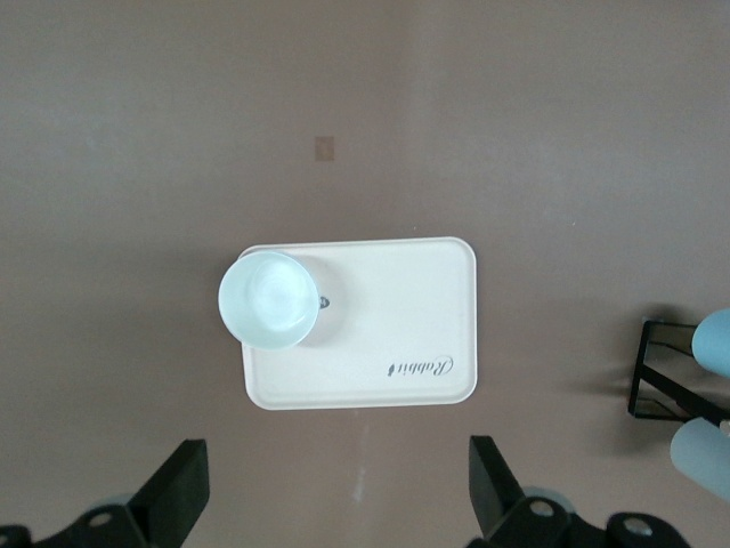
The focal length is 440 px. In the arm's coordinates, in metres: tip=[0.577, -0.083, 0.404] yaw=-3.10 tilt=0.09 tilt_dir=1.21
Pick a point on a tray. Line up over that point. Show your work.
Tray: pixel (399, 321)
Going straight down, the gripper lands at: (372, 272)
Gap right in the image ~ 0.034 m
Gap up in the image ~ -0.065 m
Image right, in the arm's axes = (cos(yaw), sin(yaw)) = (cos(-3.10), sin(-3.10)) = (-0.999, -0.042)
Image up, in the arm's axes = (-sin(yaw), cos(yaw)) = (0.042, -0.999)
Move = gap right * image right + gap up * image up = 0.034 * (-0.999, -0.042) + (-0.065) * (0.042, -0.999) = (-0.037, 0.064) m
Goal = tip + move = (0.577, -0.083) + (-0.037, 0.064) = (0.540, -0.019) m
Length of the move = sqrt((-0.037)**2 + 0.064**2) = 0.074 m
Already lined up (within 0.02 m)? 0.074 >= 0.02, so no
